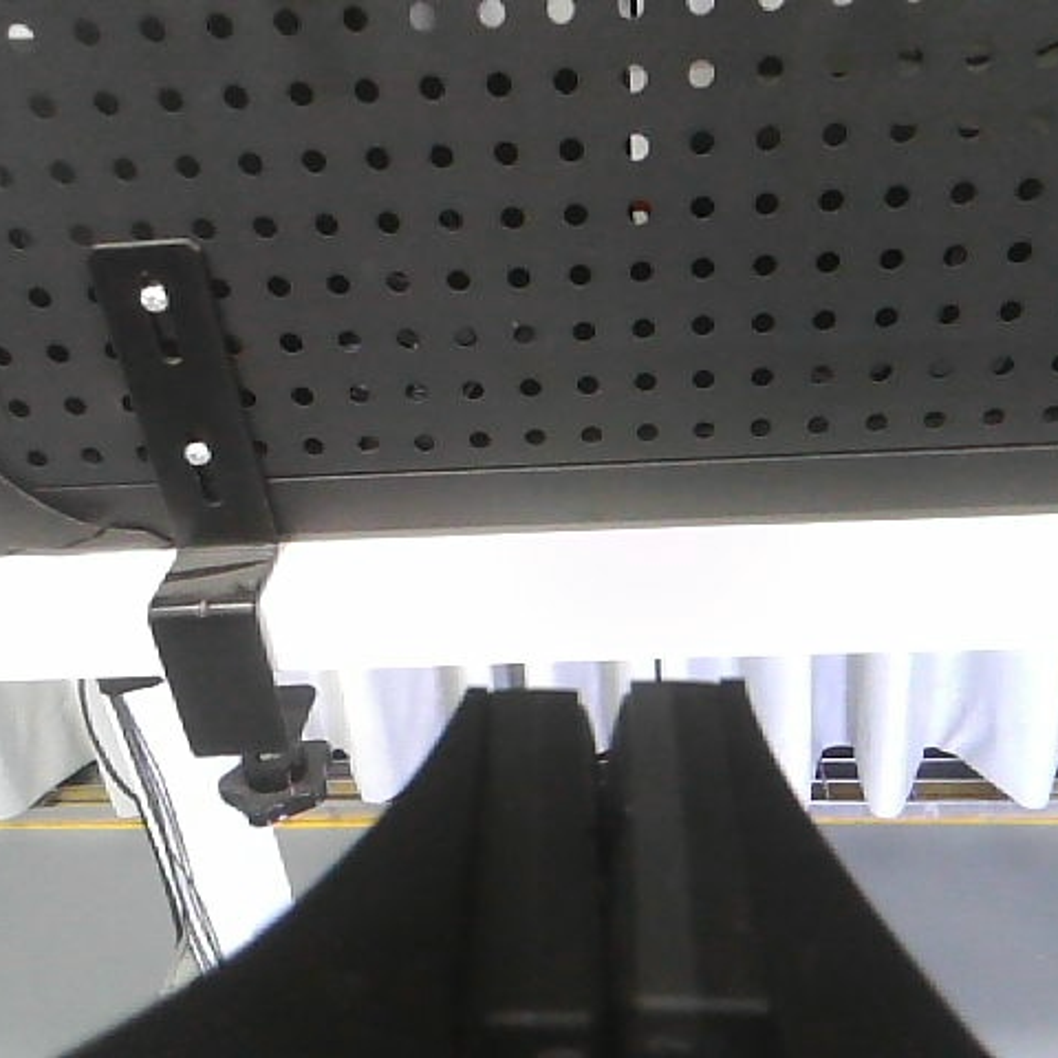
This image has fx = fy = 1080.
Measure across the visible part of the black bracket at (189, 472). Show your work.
True size: about 18.1 cm
Endpoints: (136, 242), (271, 822)
Apparent size = sqrt((271 - 136)^2 + (822 - 242)^2) = 596 px
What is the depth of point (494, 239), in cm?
27.5
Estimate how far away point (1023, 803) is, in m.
1.27
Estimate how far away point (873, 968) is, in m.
0.07
